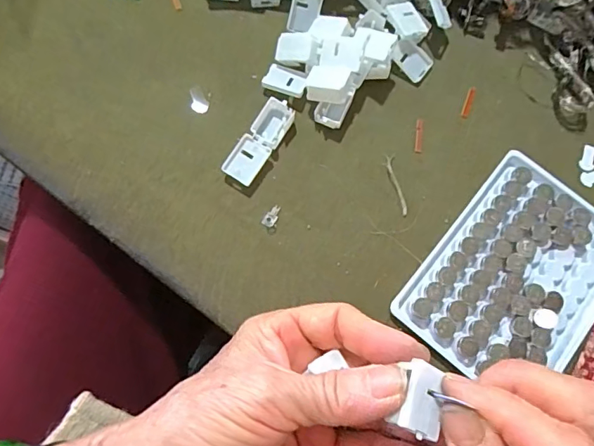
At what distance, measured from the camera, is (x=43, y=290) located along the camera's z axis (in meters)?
0.322

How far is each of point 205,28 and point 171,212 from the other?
0.417 ft

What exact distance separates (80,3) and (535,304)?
33.8cm

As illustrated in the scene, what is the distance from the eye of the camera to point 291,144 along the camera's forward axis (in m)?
0.293

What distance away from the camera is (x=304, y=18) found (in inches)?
12.10

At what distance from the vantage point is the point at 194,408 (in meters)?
0.183

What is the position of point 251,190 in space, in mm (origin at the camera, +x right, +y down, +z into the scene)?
(-28, -20, 283)

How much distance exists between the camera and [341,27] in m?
0.293

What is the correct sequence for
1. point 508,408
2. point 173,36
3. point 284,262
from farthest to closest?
point 173,36 → point 284,262 → point 508,408

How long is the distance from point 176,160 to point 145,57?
0.238 ft

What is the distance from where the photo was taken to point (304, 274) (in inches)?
10.85

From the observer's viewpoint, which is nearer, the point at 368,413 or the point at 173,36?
the point at 368,413

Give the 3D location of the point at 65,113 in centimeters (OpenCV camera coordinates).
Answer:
(-14.3, -6.7, 28.4)

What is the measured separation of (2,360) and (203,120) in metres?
0.214

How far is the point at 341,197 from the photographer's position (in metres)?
0.287

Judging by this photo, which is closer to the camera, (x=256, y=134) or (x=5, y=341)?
(x=256, y=134)

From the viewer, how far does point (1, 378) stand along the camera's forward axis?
309 mm

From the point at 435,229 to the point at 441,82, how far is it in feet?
0.331

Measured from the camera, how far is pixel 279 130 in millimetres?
290

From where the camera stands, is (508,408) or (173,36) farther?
(173,36)

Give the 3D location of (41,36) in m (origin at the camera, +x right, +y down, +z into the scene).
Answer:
(-0.165, -0.120, 0.296)

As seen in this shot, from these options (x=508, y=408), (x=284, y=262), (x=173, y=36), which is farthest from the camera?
(x=173, y=36)

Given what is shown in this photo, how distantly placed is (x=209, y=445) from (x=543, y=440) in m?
0.117
